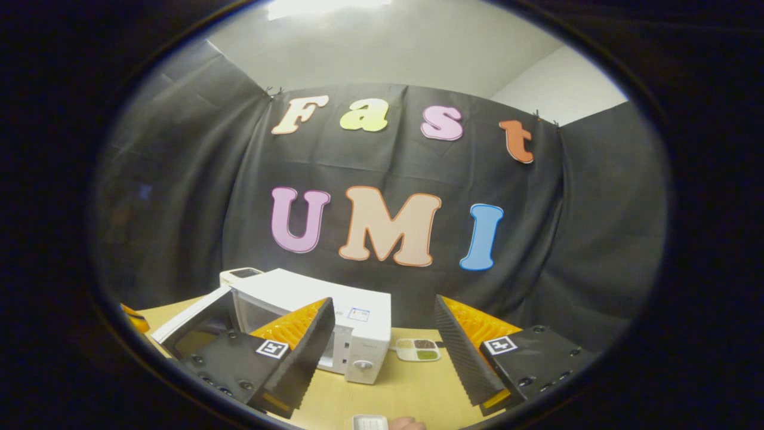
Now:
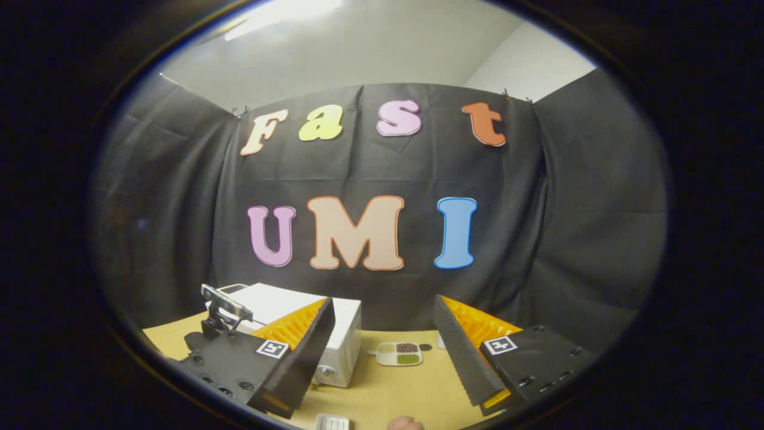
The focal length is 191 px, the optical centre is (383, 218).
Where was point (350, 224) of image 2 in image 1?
[388, 217]
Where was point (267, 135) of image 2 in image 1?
[304, 118]
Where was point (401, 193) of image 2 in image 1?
[439, 194]
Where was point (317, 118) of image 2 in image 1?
[361, 109]
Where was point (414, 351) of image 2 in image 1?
[431, 347]
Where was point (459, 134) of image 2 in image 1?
[495, 147]
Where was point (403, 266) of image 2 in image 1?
[431, 264]
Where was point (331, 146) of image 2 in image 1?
[374, 138]
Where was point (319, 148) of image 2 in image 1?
[360, 138]
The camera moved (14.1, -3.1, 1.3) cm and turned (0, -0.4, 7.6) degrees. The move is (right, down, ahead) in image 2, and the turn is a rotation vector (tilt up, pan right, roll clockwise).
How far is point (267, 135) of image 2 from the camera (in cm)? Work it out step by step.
Match in image 1: (304, 118)
Lens distortion: too large to triangulate
Depth by eye ≈ 78.7 cm
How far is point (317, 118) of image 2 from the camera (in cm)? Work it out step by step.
Match in image 1: (361, 109)
Lens distortion: too large to triangulate
Depth by eye ≈ 77.6 cm
